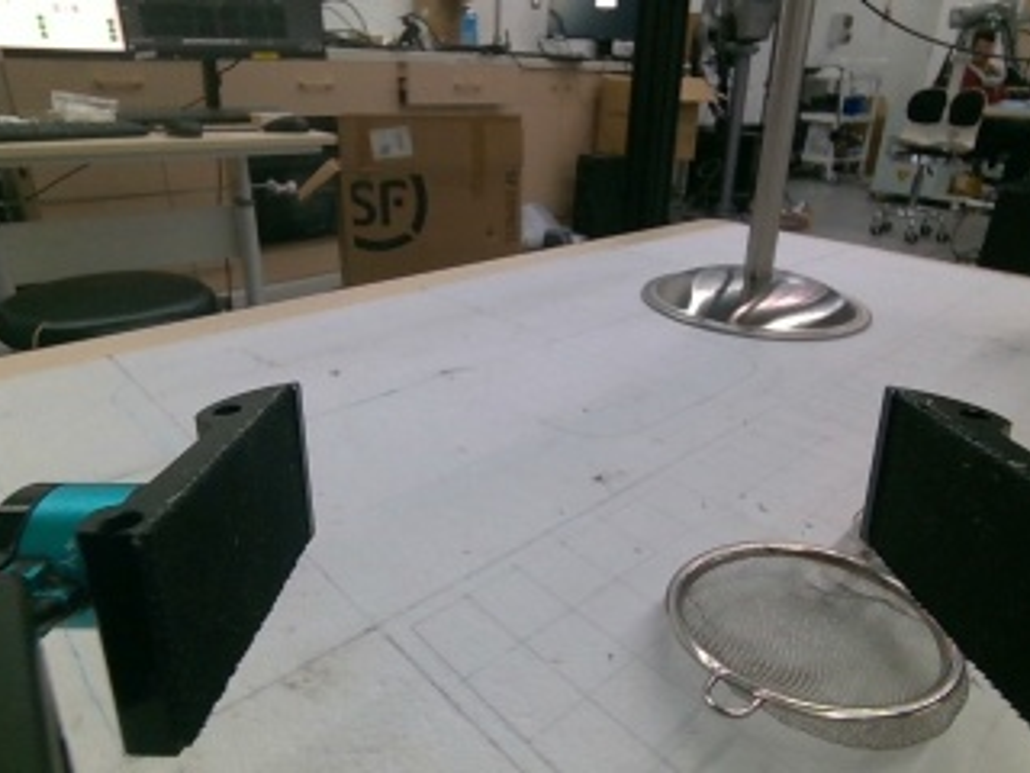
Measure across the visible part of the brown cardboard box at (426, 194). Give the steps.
Physical span ~ 49.3 cm
Edges: (342, 194), (519, 194)
Apparent span = 519 - 342 = 177 px
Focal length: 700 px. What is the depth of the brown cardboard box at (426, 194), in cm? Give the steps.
Distance from the camera = focal length * physical span / apparent span = 700 * 49.3 / 177 = 195.0 cm
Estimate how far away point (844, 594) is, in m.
0.20
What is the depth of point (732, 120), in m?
3.40
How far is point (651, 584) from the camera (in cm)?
20.8
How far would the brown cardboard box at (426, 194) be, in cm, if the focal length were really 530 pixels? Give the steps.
Distance from the camera = focal length * physical span / apparent span = 530 * 49.3 / 177 = 147.6 cm
